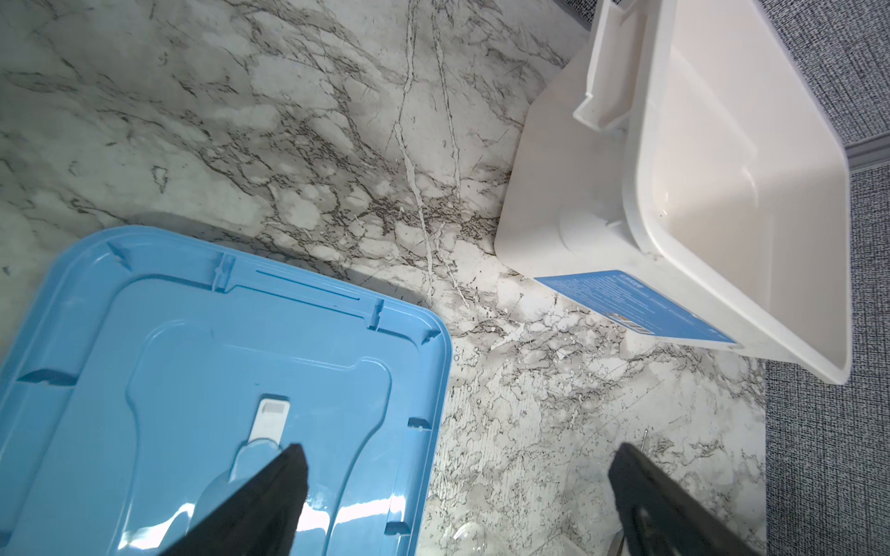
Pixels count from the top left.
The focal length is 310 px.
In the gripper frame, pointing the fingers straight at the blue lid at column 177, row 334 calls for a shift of 0.174 m to the left and 0.025 m down.
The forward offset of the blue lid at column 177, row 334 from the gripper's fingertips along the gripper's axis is 0.101 m.
